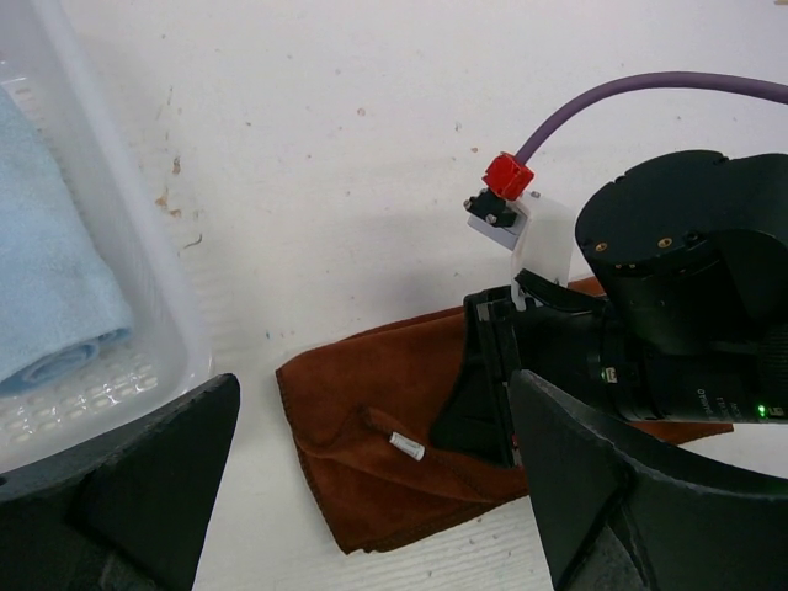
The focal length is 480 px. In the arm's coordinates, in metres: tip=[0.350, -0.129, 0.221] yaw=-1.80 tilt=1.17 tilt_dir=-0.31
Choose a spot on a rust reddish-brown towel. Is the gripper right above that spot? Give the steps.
Rust reddish-brown towel: at (378, 382)
Where the gripper would land: (333, 422)
Error right in the picture ≈ 0.031 m
Error up in the picture ≈ 0.029 m
Picture right, in the arm's axes = (cos(yaw), sin(yaw)) = (cos(-1.80), sin(-1.80)) = (-0.227, -0.974)
Picture up, in the arm's axes = (-sin(yaw), cos(yaw)) = (0.974, -0.227)
Move = error right * picture right + error up * picture up = 0.031 * (-0.227, -0.974) + 0.029 * (0.974, -0.227) = (0.021, -0.037) m
Target = tip + move = (0.350, -0.129) + (0.021, -0.037) = (0.371, -0.166) m
Distance to move = sqrt(0.021^2 + (-0.037)^2) = 0.043 m
Lined up (within 0.02 m)? 0.043 >= 0.02, so no
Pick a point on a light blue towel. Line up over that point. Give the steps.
Light blue towel: at (64, 308)
Where the gripper would land: (333, 422)
Error right in the picture ≈ -0.156 m
Error up in the picture ≈ 0.055 m
Picture right, in the arm's axes = (cos(yaw), sin(yaw)) = (cos(-1.80), sin(-1.80)) = (-0.227, -0.974)
Picture up, in the arm's axes = (-sin(yaw), cos(yaw)) = (0.974, -0.227)
Move = error right * picture right + error up * picture up = -0.156 * (-0.227, -0.974) + 0.055 * (0.974, -0.227) = (0.089, 0.139) m
Target = tip + move = (0.350, -0.129) + (0.089, 0.139) = (0.439, 0.010) m
Distance to move = sqrt(0.089^2 + 0.139^2) = 0.165 m
Lined up to begin with (within 0.02 m)? 0.165 >= 0.02, so no
